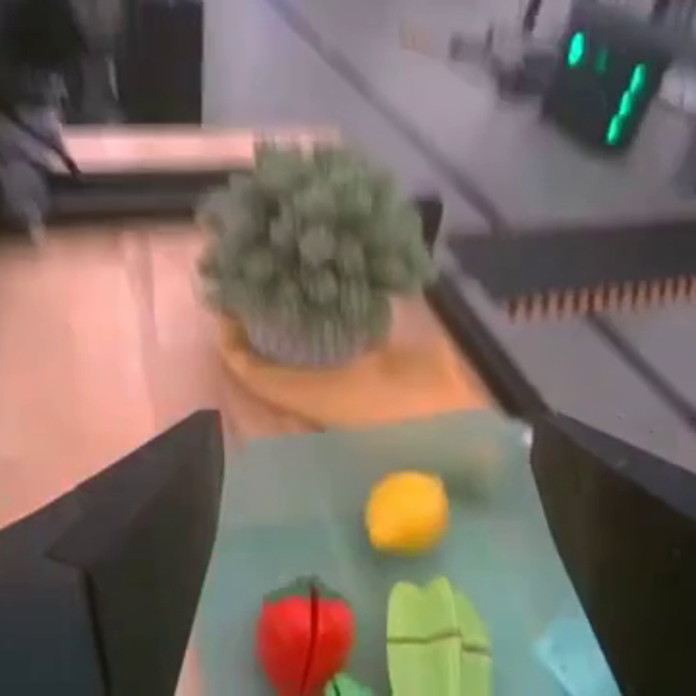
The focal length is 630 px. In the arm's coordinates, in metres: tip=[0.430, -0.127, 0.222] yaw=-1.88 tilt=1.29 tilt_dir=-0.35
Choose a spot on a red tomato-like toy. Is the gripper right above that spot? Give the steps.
Red tomato-like toy: at (304, 638)
Spot straight below the gripper: below the image
Gap right in the image ~ 0.015 m
Gap up in the image ~ 0.064 m
Image right, in the arm's axes = (cos(yaw), sin(yaw)) = (cos(-1.88), sin(-1.88)) = (-0.304, -0.953)
Image up, in the arm's axes = (-sin(yaw), cos(yaw)) = (0.953, -0.304)
Move = gap right * image right + gap up * image up = 0.015 * (-0.304, -0.953) + 0.064 * (0.953, -0.304) = (0.056, -0.034) m
Target = tip + move = (0.430, -0.127) + (0.056, -0.034) = (0.486, -0.161) m
Distance to move = sqrt(0.056**2 + (-0.034)**2) = 0.066 m
Lined up (within 0.02 m)? 0.066 >= 0.02, so no
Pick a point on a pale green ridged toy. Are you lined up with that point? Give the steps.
Pale green ridged toy: at (437, 635)
Spot straight below the gripper: below the image
Gap right in the image ~ 0.075 m
Gap up in the image ~ 0.067 m
Image right, in the arm's axes = (cos(yaw), sin(yaw)) = (cos(-1.88), sin(-1.88)) = (-0.304, -0.953)
Image up, in the arm's axes = (-sin(yaw), cos(yaw)) = (0.953, -0.304)
Move = gap right * image right + gap up * image up = 0.075 * (-0.304, -0.953) + 0.067 * (0.953, -0.304) = (0.041, -0.092) m
Target = tip + move = (0.430, -0.127) + (0.041, -0.092) = (0.471, -0.219) m
Distance to move = sqrt(0.041**2 + (-0.092)**2) = 0.101 m
Lined up (within 0.02 m)? 0.101 >= 0.02, so no
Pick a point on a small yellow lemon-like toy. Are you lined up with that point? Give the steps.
Small yellow lemon-like toy: at (405, 511)
Spot straight below the gripper: below the image
Gap right in the image ~ 0.068 m
Gap up in the image ~ 0.133 m
Image right, in the arm's axes = (cos(yaw), sin(yaw)) = (cos(-1.88), sin(-1.88)) = (-0.304, -0.953)
Image up, in the arm's axes = (-sin(yaw), cos(yaw)) = (0.953, -0.304)
Move = gap right * image right + gap up * image up = 0.068 * (-0.304, -0.953) + 0.133 * (0.953, -0.304) = (0.106, -0.105) m
Target = tip + move = (0.430, -0.127) + (0.106, -0.105) = (0.536, -0.232) m
Distance to move = sqrt(0.106**2 + (-0.105)**2) = 0.149 m
Lined up (within 0.02 m)? 0.149 >= 0.02, so no
